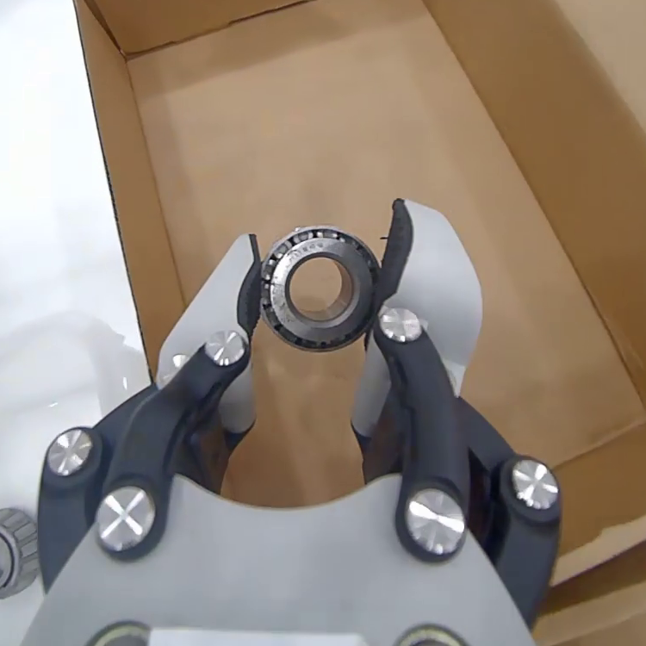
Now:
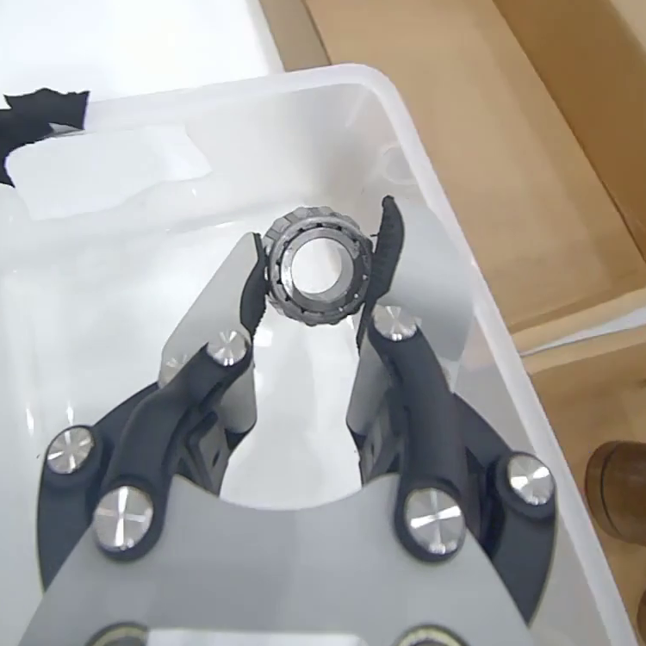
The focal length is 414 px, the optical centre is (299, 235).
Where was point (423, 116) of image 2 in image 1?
hidden
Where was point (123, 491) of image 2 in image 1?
on the gripper
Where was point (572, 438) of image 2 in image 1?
out of view
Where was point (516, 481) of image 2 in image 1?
on the gripper
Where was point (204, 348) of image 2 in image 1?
on the gripper
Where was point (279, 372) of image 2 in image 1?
hidden
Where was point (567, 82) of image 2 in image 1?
[533, 146]
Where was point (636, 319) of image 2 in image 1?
hidden
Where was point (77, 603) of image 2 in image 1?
on the gripper
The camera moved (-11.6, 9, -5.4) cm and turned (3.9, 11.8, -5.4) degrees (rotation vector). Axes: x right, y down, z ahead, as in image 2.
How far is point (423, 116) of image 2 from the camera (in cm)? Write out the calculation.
Match in image 1: hidden, so can't triangulate
Depth by eye ~ 27.6 cm
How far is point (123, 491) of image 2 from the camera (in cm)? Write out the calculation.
Match in image 1: it moves with the camera, so can't triangulate
Depth by eye ~ 5.9 cm
